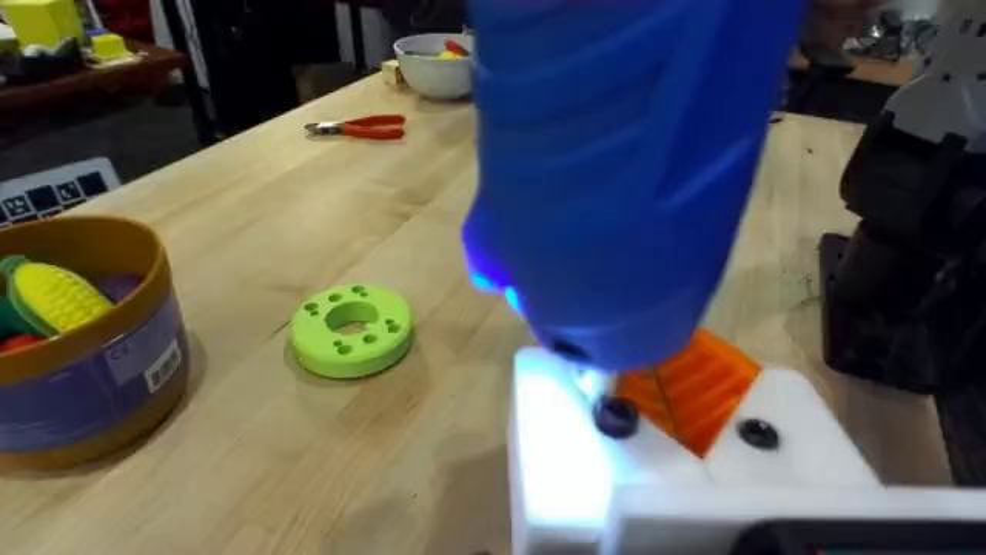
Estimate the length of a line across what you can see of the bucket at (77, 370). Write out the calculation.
True span ≈ 15.5 cm
Edge pixels: (95, 216), (95, 458)
Span in the image = 458 - 216 = 242 px
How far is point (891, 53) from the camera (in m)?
1.688
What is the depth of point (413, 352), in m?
0.414
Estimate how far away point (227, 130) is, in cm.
254.0
